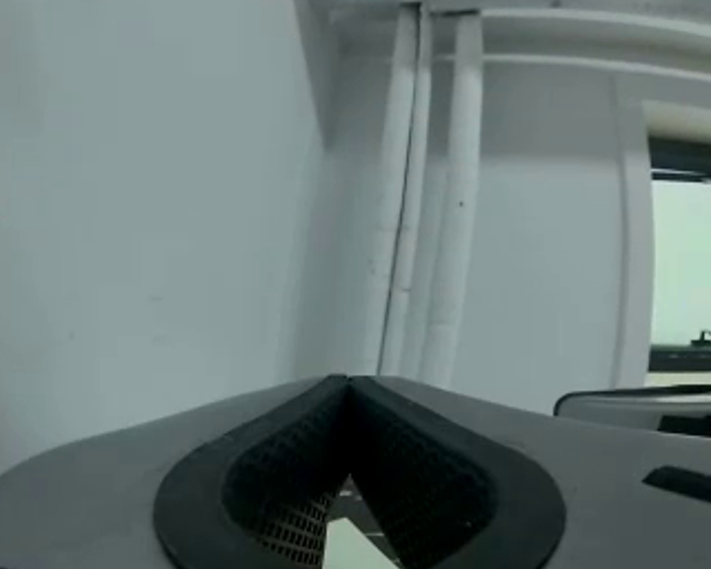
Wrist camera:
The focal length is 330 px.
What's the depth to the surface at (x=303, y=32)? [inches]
approx. 31.6 inches
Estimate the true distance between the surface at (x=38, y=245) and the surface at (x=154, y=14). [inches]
approx. 15.9 inches
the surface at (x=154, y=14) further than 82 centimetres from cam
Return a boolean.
false
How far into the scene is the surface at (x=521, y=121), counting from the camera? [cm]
approx. 94.6 centimetres
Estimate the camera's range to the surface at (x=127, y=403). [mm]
approx. 514 millimetres
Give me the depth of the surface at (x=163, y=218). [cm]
approx. 52.6 centimetres
